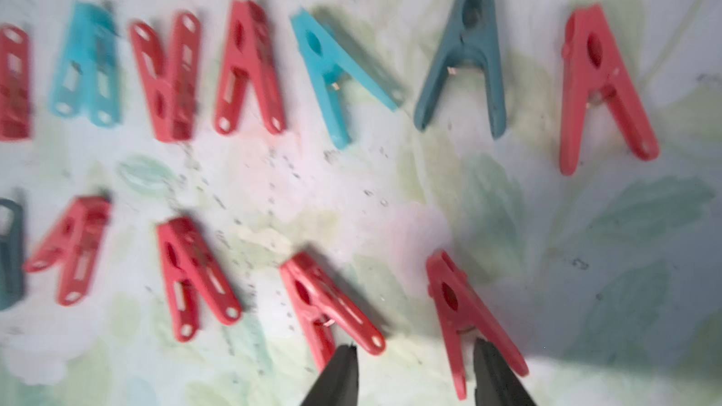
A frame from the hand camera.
- required lateral move for the red clothespin at 596,73: Right.
- required lateral move for the red peg at 71,242: Left.
- up-down alignment to the red clothespin at 596,73, tool frame: Up 7.1 cm.
- gripper approach offset of the red clothespin at 596,73: 5.2 cm.
